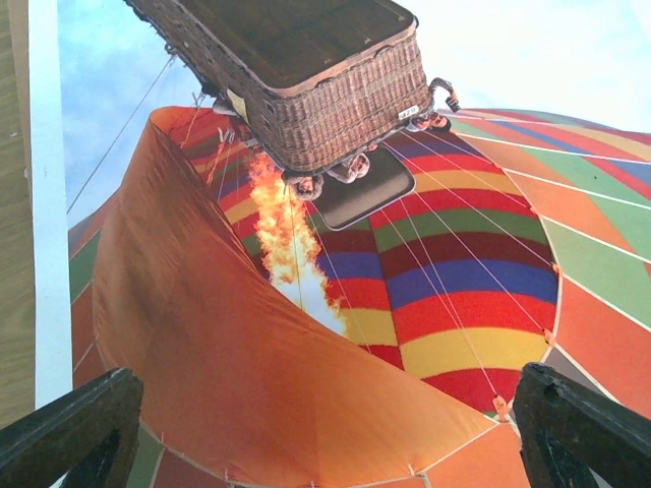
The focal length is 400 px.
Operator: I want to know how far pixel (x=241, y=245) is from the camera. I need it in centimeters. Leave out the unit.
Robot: 17.1
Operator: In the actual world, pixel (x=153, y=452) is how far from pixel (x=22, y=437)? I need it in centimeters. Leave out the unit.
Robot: 10.7
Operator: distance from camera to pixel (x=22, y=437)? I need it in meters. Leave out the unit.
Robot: 0.062
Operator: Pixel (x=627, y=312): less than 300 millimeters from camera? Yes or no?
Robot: yes
